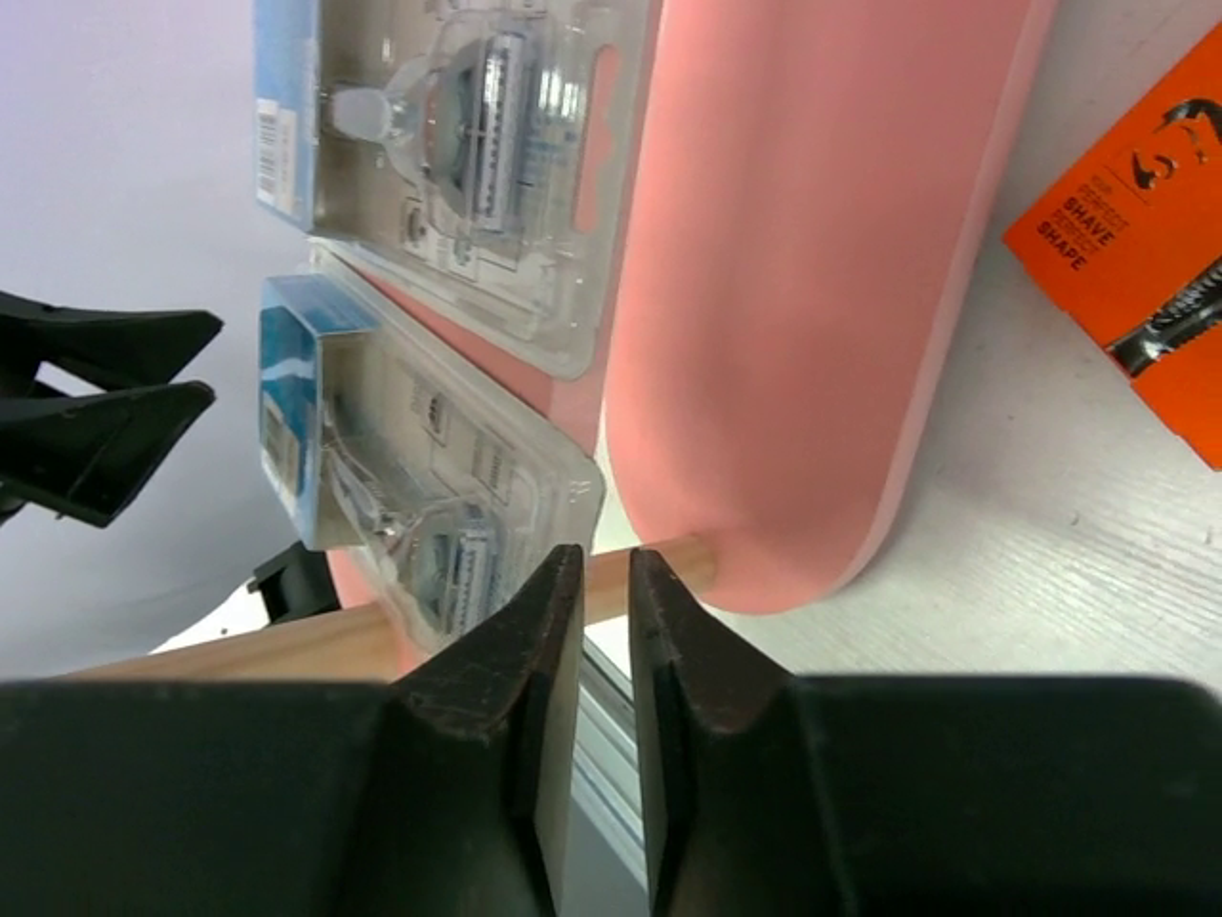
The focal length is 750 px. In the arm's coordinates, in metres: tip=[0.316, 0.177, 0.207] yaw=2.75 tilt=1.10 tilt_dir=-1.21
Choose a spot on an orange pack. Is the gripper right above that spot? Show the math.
Orange pack: pixel (1121, 239)
Going straight down, the gripper lands at: (1045, 458)
Gap right in the picture ≈ 0.025 m
Gap up in the picture ≈ 0.072 m
Picture right, in the arm's axes = (cos(yaw), sin(yaw)) = (cos(2.75), sin(2.75)) = (-0.924, 0.382)
Picture up, in the arm's axes = (-sin(yaw), cos(yaw)) = (-0.382, -0.924)
Move = gap right * picture right + gap up * picture up = 0.025 * (-0.924, 0.382) + 0.072 * (-0.382, -0.924) = (-0.051, -0.057) m
Goal = tip + move = (0.316, 0.177) + (-0.051, -0.057) = (0.265, 0.120) m
Length of the move = sqrt((-0.051)^2 + (-0.057)^2) = 0.076 m
Lined up (within 0.02 m)? 0.076 >= 0.02, so no
